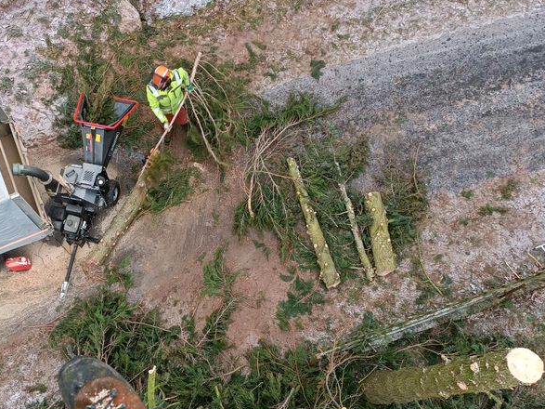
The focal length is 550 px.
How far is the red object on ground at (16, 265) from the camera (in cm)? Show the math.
Edges: (4, 266), (32, 263)
Actual span ~ 39.6 cm
Span in the image = sqrt((32 - 4)**2 + (266 - 263)**2) = 28 px
Depth = focal length * actual span / span in the image = 550 * 39.6 / 28 = 777.9 cm
